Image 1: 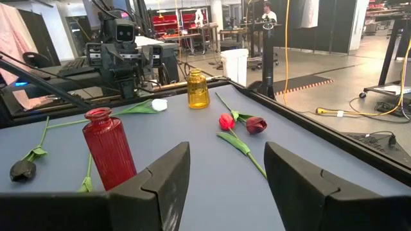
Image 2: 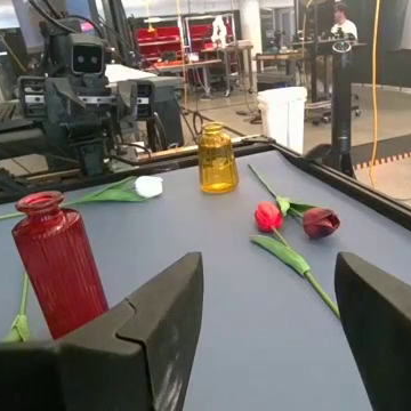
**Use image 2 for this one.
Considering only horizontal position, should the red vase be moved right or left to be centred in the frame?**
right

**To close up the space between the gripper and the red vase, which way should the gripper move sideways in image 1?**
left

